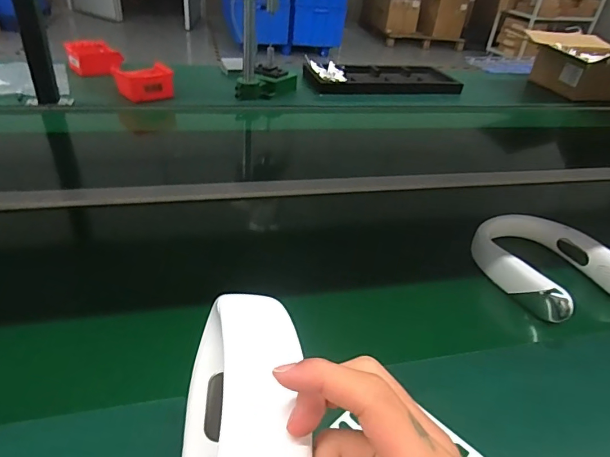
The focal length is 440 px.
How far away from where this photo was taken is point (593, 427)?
466 mm

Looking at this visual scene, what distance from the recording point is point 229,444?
19.5cm

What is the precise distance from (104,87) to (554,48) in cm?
147.3

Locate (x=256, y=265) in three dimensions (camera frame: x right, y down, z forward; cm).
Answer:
(-17.7, 13.4, 158.9)

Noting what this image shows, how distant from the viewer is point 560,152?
1581mm

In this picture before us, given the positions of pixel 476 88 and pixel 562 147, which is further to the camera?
pixel 476 88

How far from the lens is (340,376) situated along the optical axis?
6.81 inches

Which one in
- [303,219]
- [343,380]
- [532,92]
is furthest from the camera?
[532,92]

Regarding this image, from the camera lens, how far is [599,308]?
68.9 centimetres

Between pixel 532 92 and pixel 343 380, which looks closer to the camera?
pixel 343 380

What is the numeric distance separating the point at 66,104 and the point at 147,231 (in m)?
0.46

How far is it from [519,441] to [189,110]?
103.8 cm

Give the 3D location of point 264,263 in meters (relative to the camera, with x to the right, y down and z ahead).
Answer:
(-0.146, 0.128, 1.591)

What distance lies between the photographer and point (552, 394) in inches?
19.45

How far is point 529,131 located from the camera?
1592 millimetres

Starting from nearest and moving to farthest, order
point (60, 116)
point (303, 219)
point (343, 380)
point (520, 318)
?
point (343, 380), point (520, 318), point (60, 116), point (303, 219)

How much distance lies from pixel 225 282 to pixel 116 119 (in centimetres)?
68.8

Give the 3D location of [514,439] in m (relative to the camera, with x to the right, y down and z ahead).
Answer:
(0.231, 0.233, 0.483)

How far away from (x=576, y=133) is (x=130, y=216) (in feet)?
5.06

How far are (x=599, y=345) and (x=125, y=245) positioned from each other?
1.24 metres

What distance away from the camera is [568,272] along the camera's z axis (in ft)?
2.35

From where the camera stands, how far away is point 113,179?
3.943 ft

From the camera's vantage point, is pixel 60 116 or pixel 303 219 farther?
pixel 303 219
